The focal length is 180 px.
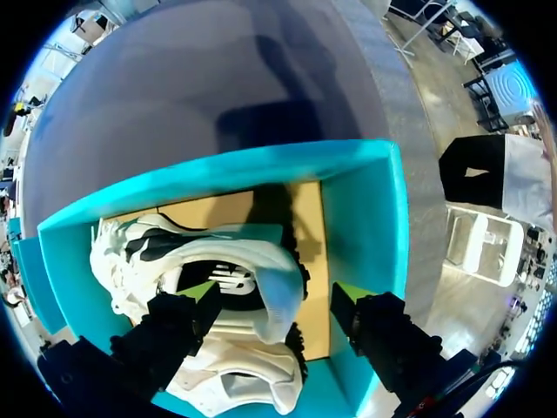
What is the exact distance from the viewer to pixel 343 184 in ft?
0.476

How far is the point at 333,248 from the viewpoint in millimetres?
192

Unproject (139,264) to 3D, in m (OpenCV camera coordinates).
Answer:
(-0.117, 0.043, 0.121)

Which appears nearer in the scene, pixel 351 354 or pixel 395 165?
pixel 395 165

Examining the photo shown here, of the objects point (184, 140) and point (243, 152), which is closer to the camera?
point (243, 152)

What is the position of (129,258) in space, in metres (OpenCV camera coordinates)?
(-0.139, 0.042, 0.128)

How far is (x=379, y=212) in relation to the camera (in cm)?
9.7

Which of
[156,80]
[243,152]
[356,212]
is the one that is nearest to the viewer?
[243,152]

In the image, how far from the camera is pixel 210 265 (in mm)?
170

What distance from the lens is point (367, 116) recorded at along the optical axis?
0.211 m

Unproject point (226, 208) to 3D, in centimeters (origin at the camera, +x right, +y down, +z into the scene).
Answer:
(-5.9, -0.6, 20.9)

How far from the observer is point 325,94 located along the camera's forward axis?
20.7 centimetres

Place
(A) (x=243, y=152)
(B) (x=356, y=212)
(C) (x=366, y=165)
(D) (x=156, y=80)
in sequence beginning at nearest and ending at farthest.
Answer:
(A) (x=243, y=152) → (C) (x=366, y=165) → (B) (x=356, y=212) → (D) (x=156, y=80)

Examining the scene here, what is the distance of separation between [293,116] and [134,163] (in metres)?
0.234

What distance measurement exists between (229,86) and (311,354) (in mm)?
419

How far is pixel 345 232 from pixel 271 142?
133mm

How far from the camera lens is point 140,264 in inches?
4.73

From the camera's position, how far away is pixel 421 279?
0.770 feet

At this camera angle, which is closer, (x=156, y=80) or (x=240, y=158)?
(x=240, y=158)

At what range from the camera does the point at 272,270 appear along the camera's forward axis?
0.121 m

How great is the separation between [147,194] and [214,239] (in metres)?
0.067

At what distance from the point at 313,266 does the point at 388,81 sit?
1.062 ft

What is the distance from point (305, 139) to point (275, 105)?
0.195 ft
